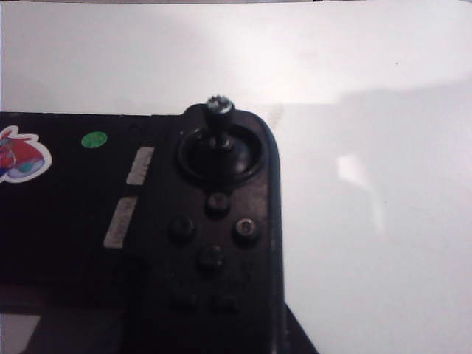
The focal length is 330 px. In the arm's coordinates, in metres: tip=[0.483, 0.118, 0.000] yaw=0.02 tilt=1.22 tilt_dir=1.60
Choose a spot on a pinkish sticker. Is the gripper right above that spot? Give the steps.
Pinkish sticker: pixel (25, 158)
Where the gripper would land: (208, 306)
Offset right in the image ~ -0.078 m
Offset up in the image ~ 0.056 m
Image right, in the arm's axes = (cos(yaw), sin(yaw)) = (cos(0.02), sin(0.02)) = (1.000, 0.020)
Image up, in the arm's axes = (-sin(yaw), cos(yaw)) = (-0.020, 1.000)
Move = offset right * image right + offset up * image up = -0.078 * (1.000, 0.020) + 0.056 * (-0.020, 1.000) = (-0.079, 0.054) m
Target = tip + move = (0.483, 0.118) + (-0.079, 0.054) = (0.404, 0.172) m
Distance to move = sqrt((-0.079)**2 + 0.054**2) = 0.096 m
Lined up (within 0.02 m)? 0.096 >= 0.02, so no
